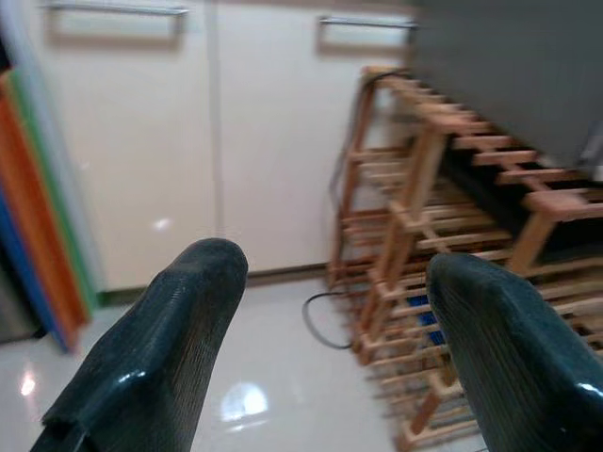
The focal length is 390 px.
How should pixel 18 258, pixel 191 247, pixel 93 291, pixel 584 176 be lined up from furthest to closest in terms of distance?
1. pixel 93 291
2. pixel 18 258
3. pixel 584 176
4. pixel 191 247

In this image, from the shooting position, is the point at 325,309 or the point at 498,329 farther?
the point at 325,309

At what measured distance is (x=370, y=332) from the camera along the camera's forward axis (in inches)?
34.64

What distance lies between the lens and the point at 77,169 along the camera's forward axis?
2.399 feet

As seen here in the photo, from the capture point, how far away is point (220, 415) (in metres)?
0.820

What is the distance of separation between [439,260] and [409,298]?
71.5 centimetres

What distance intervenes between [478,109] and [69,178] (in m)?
0.738

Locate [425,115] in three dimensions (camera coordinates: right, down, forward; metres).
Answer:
(0.184, -0.172, 0.576)

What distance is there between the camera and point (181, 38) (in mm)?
637

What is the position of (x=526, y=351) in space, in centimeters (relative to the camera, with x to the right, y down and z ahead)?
(3.6, 2.0, 6.2)

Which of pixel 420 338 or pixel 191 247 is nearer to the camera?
pixel 191 247

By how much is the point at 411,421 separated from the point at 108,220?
77.7cm

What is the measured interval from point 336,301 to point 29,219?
0.733m

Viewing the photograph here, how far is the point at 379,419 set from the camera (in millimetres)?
828

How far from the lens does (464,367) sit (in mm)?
82

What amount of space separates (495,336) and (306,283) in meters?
1.056

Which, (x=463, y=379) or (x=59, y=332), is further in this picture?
(x=59, y=332)

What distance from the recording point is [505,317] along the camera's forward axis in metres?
0.067

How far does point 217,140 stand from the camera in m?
0.766

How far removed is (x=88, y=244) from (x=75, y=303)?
0.137 metres

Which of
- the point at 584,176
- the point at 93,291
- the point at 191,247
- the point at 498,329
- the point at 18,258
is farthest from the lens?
the point at 93,291

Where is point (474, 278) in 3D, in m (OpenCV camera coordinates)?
(0.036, 0.010, 0.080)

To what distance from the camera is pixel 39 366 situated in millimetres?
862
